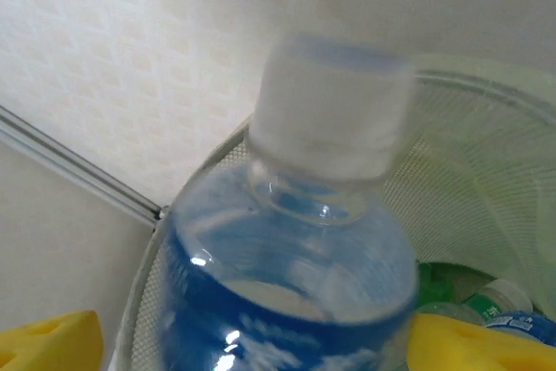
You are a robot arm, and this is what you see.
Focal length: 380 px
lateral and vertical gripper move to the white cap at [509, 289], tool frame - right 22.4 centimeters / down 14.8 centimeters
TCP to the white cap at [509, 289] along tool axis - 19.5 centimeters
